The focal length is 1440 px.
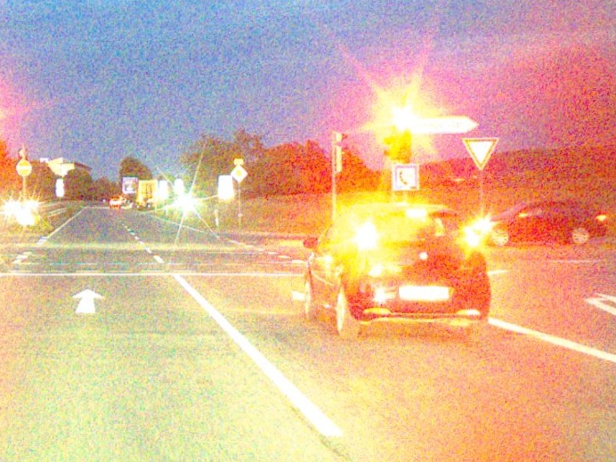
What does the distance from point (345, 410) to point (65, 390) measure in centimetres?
239

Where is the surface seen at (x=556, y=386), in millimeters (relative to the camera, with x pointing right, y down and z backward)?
(2028, 1226, -12220)

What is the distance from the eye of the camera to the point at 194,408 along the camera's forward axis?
10465 mm

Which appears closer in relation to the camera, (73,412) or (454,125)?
(73,412)

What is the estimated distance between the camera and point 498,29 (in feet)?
117

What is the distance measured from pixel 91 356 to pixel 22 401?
3217 millimetres

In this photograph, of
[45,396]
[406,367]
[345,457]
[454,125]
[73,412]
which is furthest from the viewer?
[454,125]

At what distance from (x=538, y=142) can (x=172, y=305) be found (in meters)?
17.4

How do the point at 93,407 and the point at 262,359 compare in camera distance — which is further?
the point at 262,359

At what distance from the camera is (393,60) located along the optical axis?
35668mm

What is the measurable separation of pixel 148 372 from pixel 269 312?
22.5 ft

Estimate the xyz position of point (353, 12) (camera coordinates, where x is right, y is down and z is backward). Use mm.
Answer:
(1106, -5064, -35289)

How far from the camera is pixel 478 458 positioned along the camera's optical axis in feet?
28.8

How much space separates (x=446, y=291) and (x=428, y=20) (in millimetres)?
20317

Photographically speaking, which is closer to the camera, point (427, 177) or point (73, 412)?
point (73, 412)

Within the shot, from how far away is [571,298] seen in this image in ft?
76.1

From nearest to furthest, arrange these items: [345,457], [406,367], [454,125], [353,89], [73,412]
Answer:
[345,457] → [73,412] → [406,367] → [353,89] → [454,125]

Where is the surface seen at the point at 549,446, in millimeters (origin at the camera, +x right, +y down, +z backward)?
(1507, 1295, -9349)

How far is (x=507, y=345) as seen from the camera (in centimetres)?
1595

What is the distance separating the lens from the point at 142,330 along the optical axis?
16567 mm

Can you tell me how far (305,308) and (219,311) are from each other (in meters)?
1.54

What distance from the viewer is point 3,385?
1163cm

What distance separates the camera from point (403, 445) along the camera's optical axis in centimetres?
914
